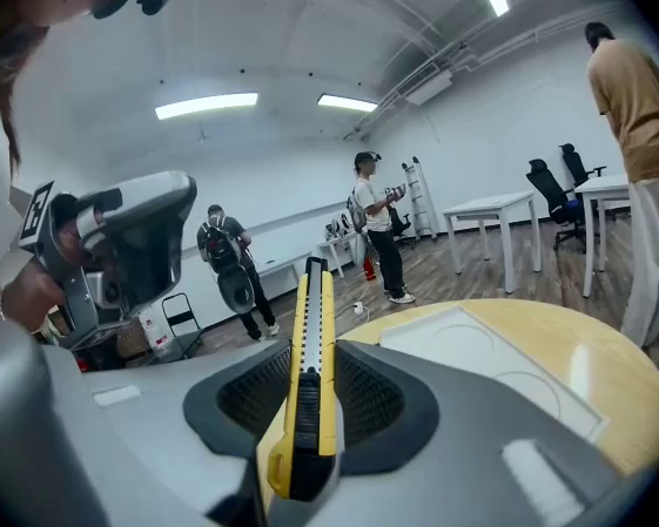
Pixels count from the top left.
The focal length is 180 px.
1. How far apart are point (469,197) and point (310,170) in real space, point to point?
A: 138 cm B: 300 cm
B
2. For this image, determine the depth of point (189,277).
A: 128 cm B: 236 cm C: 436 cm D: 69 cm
B
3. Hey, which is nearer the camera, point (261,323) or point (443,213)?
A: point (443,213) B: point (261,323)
A
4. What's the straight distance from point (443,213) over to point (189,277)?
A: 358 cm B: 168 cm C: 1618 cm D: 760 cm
A
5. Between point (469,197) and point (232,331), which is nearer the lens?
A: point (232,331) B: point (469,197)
A
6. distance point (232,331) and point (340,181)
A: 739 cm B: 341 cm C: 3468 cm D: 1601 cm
B
